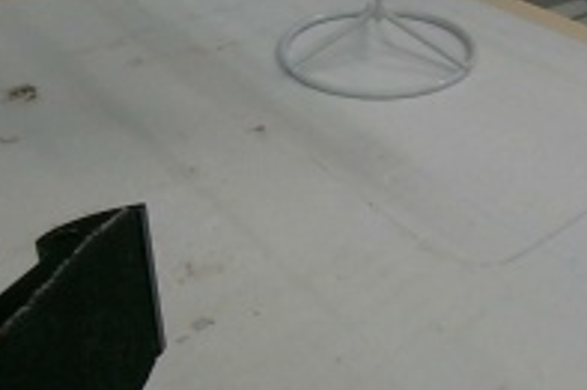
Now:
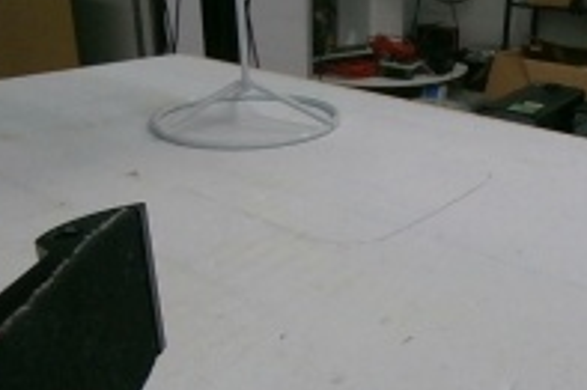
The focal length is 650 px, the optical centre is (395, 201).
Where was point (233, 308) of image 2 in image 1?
[352, 348]
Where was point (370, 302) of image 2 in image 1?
[490, 358]
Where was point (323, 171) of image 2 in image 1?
[453, 142]
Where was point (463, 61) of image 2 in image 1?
out of view
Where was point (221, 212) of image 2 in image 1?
[346, 200]
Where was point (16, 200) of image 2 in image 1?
[150, 160]
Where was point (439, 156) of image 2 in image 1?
[582, 129]
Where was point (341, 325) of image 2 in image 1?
[457, 389]
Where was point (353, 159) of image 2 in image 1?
[486, 125]
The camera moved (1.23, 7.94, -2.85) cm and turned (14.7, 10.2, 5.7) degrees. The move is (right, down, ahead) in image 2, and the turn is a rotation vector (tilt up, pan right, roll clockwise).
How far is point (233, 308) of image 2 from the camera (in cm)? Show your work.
Same point in image 1: (352, 348)
Lens distortion: small
Corrected for the turn = (352, 348) rotated by (-14.7, -10.2, -5.7) degrees = (248, 556)
Shift in y = 556 − 308 = 248 px
Pixels from centre = 556 − 201 = 355 px
Depth = (focal length × move down − pixels from centre × move ahead) ÷ shift = (650 × 7.94 − 355 × (-2.85)) ÷ 248 = (5161 − (-1011.75)) ÷ 248 = 6172.75 ÷ 248 = 24.9 cm
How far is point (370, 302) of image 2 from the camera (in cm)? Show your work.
Same point in image 1: (490, 358)
Lens distortion: small
Corrected for the turn = (490, 358) rotated by (-14.7, -10.2, -5.7) degrees = (402, 542)
Shift in y = 542 − 302 = 240 px
Pixels from centre = 542 − 201 = 341 px
Depth = (focal length × move down − pixels from centre × move ahead) ÷ shift = (650 × 7.94 − 341 × (-2.85)) ÷ 240 = (5161 − (-971.85)) ÷ 240 = 6132.85 ÷ 240 = 25.6 cm
